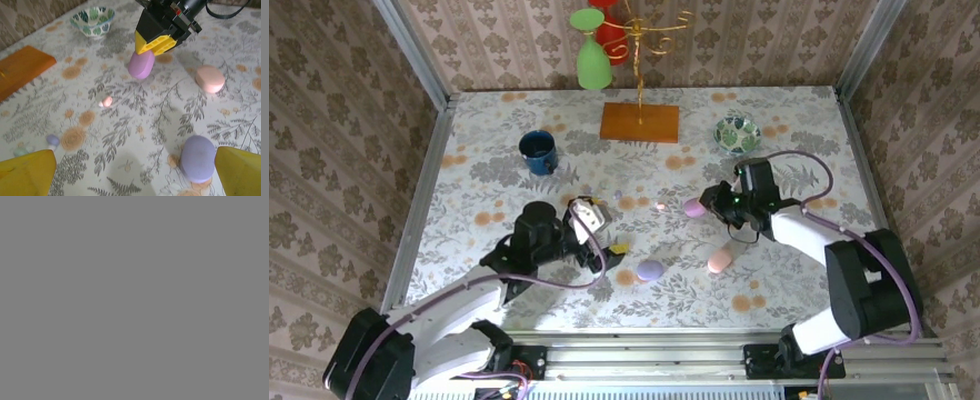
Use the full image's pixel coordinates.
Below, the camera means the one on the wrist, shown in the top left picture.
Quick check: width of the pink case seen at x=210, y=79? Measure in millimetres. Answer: 58mm
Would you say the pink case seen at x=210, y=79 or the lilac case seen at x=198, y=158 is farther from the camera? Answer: The pink case
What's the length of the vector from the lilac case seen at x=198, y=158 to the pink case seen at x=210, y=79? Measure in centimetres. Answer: 15.3cm
